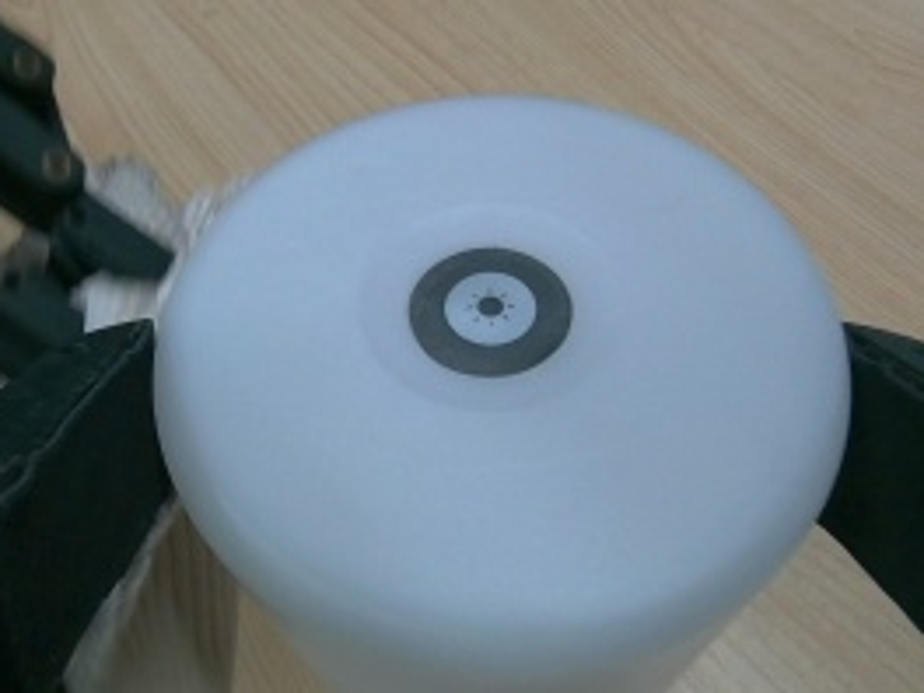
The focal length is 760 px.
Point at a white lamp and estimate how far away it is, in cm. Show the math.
Position in the image: (505, 358)
Endpoints: (259, 599), (765, 201)
Size in pixels = sqrt((765 - 259)^2 + (599 - 201)^2) = 644 px
Real size ≈ 6.8 cm
Depth = focal length * real size / size in pixels = 760 * 6.8 / 644 = 8.0 cm
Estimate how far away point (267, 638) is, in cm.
18.4
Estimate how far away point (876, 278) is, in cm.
23.6
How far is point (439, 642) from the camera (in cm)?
6.2
